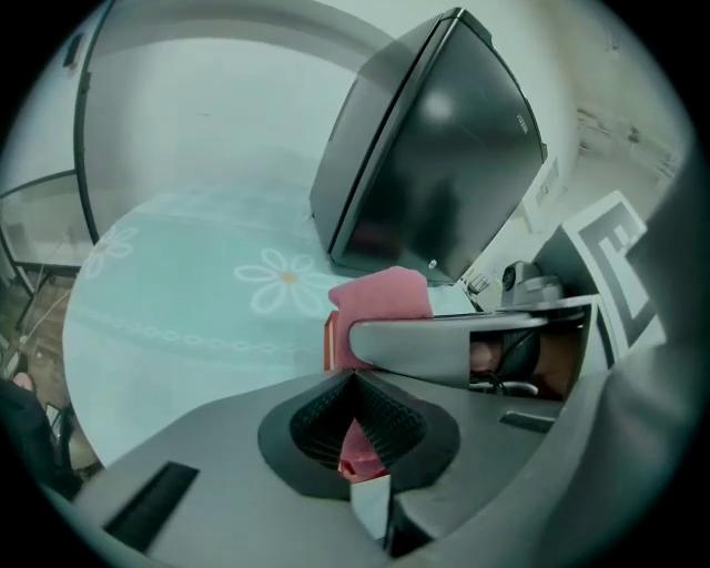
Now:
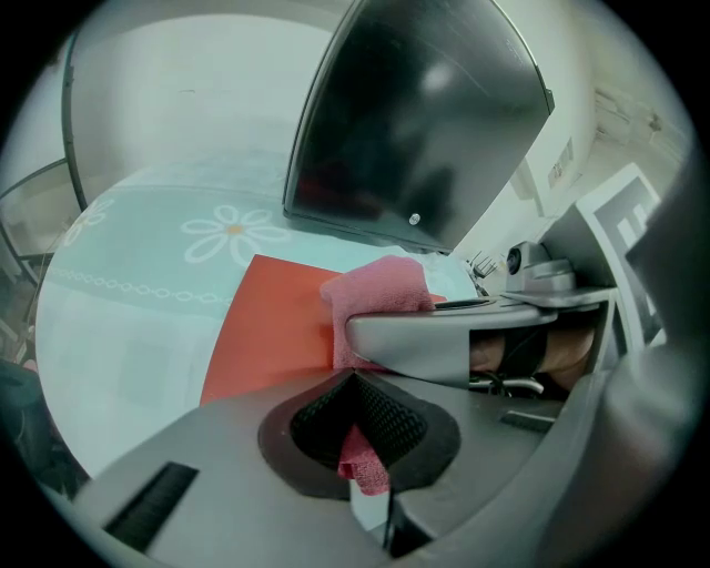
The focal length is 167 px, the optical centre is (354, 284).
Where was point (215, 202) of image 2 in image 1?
[258, 244]
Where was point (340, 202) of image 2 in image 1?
[380, 256]
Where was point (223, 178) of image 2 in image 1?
[254, 214]
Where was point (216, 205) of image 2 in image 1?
[260, 249]
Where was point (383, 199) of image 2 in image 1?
[412, 252]
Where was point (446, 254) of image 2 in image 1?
[451, 285]
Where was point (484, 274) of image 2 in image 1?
[477, 290]
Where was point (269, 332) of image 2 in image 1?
hidden
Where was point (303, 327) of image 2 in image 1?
hidden
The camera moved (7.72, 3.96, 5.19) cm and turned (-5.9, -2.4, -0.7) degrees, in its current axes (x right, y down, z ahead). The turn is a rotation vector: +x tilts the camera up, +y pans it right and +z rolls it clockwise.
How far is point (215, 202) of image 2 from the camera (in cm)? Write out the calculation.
Same point in image 1: (258, 244)
Lens distortion: too large to triangulate
Depth by eye ~ 22.4 cm
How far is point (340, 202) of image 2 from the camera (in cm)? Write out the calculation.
Same point in image 1: (380, 256)
Lens distortion: small
With the camera's turn undone = (380, 256) rotated by (5.9, 2.4, 0.7) degrees = (388, 238)
Parallax in x = 388 - 340 = 48 px
Pixels from centre = 388 - 354 = 34 px
Depth = (focal length * move right - pixels from centre * move ahead) / parallax = (167 * 7.72 - 34 * 5.19) / 48 = (1289.24 - 176.46) / 48 = 1112.78 / 48 = 23.2 cm
